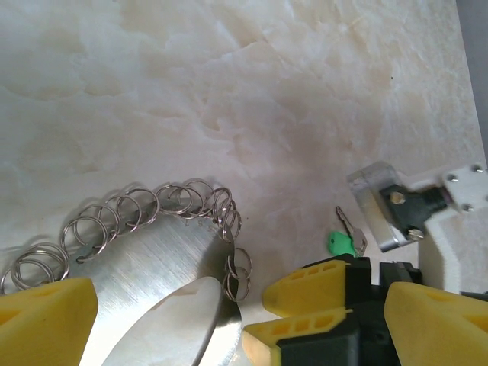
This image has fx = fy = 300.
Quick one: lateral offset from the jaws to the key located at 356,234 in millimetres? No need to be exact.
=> right: 109mm
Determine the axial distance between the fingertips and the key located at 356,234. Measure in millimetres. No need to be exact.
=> ~166mm
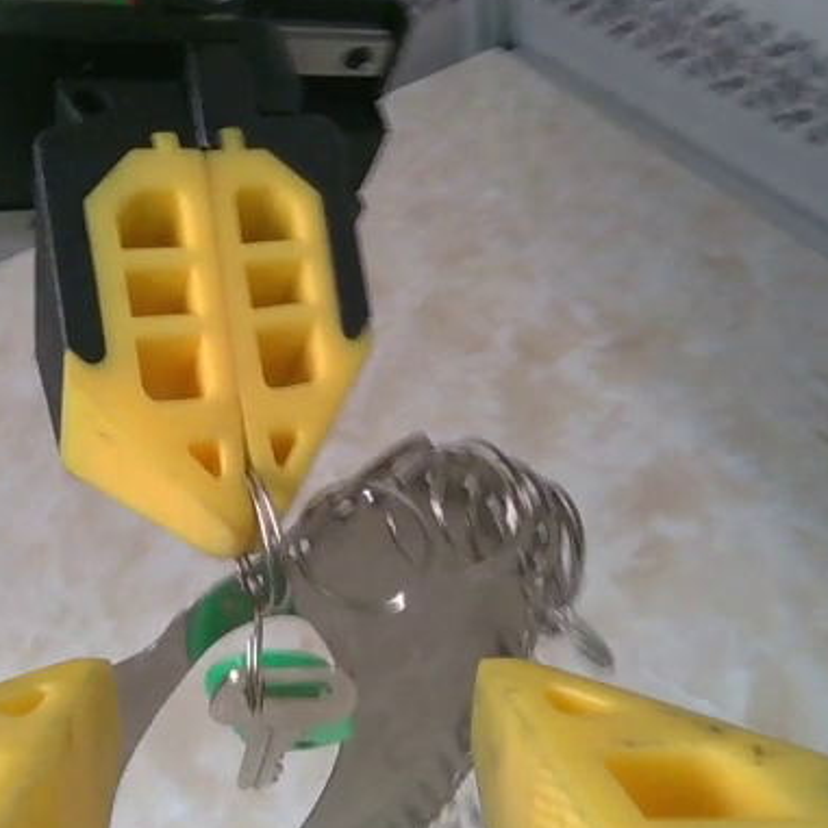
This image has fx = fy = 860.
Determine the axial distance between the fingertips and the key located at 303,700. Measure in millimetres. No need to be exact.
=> ~30mm
